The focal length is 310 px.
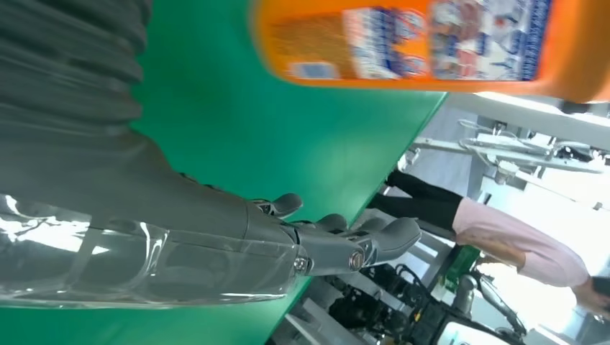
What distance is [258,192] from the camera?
416 millimetres

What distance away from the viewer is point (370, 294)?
1296 mm

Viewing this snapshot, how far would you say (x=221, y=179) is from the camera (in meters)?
0.372

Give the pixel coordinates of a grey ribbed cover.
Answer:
(65,65)
